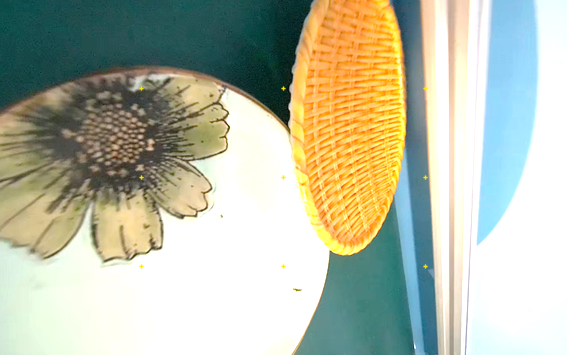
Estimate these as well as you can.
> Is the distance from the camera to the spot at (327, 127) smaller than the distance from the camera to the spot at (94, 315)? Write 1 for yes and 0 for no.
0
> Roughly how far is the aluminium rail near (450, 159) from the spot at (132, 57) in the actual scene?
Approx. 0.202 m.
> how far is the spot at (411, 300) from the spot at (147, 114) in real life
Approx. 0.378 m.
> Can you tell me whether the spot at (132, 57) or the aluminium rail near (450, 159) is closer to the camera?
The spot at (132, 57).
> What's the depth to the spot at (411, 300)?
Approx. 0.354 m.
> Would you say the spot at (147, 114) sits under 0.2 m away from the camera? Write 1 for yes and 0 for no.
1
